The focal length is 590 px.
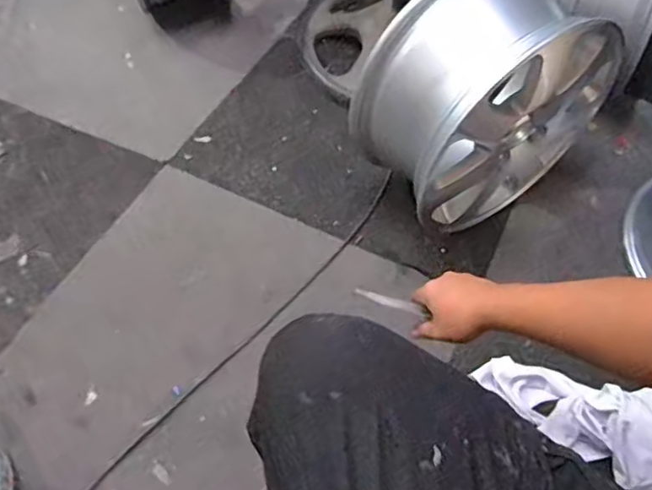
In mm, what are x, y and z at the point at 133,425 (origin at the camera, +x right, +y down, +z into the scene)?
(-259, 248, 891)

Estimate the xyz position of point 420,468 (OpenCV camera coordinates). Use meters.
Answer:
(0.067, 0.155, 0.412)

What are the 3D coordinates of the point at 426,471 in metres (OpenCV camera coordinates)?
(0.071, 0.157, 0.412)

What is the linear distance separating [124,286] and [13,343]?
16.8 centimetres

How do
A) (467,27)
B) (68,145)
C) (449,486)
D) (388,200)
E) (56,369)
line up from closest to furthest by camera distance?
1. (449,486)
2. (467,27)
3. (56,369)
4. (388,200)
5. (68,145)

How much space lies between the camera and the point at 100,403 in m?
0.93

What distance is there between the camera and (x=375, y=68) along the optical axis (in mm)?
836

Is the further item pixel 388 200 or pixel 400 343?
pixel 388 200

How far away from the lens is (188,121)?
1.17m

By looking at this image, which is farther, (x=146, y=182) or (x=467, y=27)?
(x=146, y=182)

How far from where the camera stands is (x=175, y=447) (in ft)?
2.88

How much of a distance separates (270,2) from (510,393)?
101.5 centimetres

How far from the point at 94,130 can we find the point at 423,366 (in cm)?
93.3

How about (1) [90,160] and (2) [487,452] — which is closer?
(2) [487,452]

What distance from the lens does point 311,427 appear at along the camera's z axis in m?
0.43

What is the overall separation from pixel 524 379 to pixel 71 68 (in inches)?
41.00

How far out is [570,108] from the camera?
94.3 cm

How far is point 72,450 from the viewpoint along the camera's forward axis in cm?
90.8

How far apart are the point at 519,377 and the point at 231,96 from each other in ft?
2.45

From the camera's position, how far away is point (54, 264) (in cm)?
104.3

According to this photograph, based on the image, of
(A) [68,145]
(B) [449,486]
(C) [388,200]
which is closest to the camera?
(B) [449,486]

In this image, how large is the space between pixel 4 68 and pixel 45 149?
23.8 centimetres

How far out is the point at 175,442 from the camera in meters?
0.88
